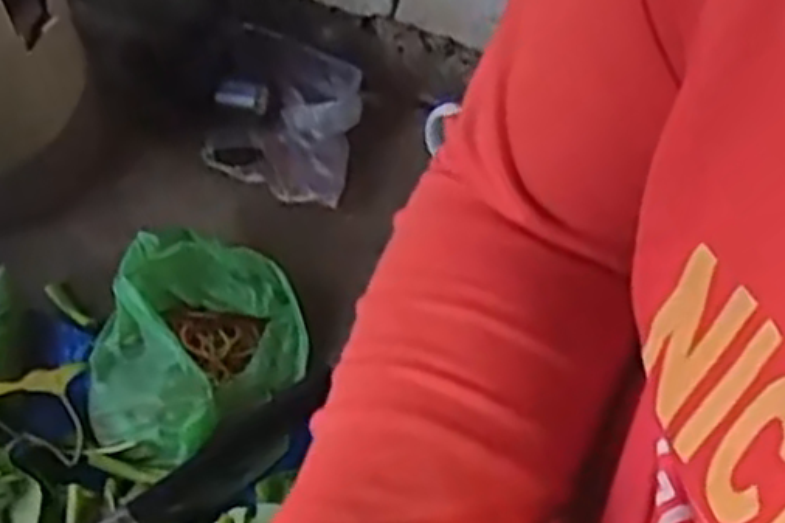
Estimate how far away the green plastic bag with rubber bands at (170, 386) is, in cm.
84.7
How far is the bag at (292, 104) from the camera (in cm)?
99.8
